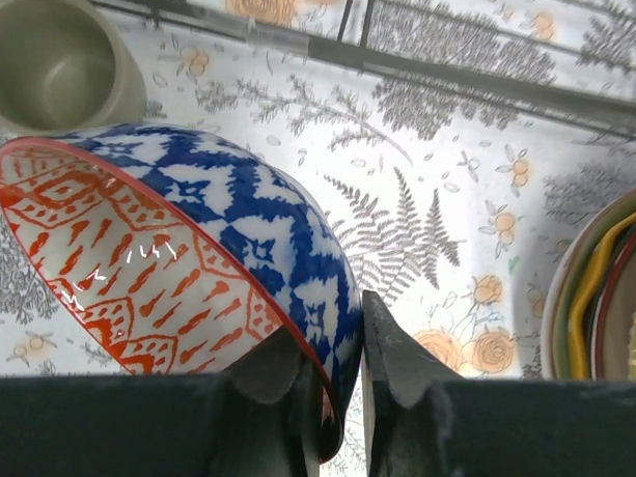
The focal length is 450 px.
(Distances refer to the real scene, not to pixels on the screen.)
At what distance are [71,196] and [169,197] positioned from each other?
0.232 feet

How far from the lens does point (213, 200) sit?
0.092 meters

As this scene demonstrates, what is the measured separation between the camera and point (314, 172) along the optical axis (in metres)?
0.265

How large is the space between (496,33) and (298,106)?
135mm

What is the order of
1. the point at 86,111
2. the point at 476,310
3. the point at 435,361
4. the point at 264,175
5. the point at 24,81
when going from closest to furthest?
the point at 435,361 → the point at 264,175 → the point at 24,81 → the point at 86,111 → the point at 476,310

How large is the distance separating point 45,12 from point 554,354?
310 mm

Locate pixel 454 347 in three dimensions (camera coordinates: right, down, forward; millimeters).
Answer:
(85, 68, 271)

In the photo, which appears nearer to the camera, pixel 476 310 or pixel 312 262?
pixel 312 262

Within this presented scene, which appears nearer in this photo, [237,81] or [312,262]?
[312,262]

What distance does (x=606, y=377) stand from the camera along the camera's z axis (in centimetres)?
21.3

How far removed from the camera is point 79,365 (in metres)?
0.255

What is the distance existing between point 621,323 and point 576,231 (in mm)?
85

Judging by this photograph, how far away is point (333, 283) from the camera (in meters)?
0.104

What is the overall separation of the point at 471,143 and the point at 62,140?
23.3 centimetres

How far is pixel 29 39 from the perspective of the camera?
0.222 m

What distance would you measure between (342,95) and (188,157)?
0.609 feet

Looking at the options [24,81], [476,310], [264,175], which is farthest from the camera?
[476,310]

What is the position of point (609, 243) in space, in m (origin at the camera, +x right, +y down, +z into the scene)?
(0.159, 0.002, 0.230)

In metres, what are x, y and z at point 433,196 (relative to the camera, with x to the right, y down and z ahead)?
(0.071, -0.026, 0.271)

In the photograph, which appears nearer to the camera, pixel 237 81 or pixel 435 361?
pixel 435 361

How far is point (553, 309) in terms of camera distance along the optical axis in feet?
0.801

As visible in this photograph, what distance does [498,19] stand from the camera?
275mm

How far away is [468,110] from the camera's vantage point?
0.273 m
